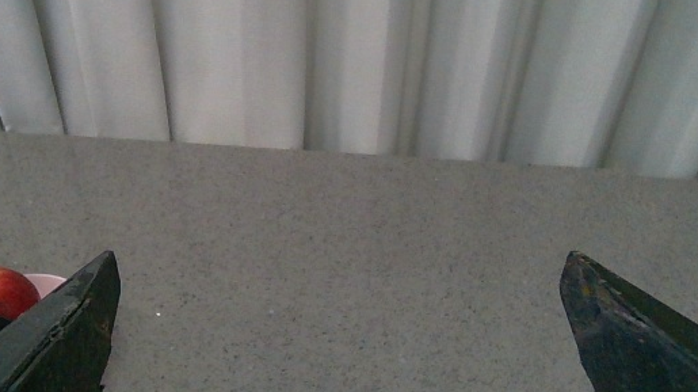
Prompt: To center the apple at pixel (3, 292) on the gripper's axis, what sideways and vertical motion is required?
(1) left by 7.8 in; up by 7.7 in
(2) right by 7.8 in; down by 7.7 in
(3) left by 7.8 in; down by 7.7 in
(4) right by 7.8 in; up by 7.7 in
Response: (3) left by 7.8 in; down by 7.7 in

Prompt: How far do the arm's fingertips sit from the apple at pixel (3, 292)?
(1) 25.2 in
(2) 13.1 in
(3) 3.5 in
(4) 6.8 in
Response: (2) 13.1 in

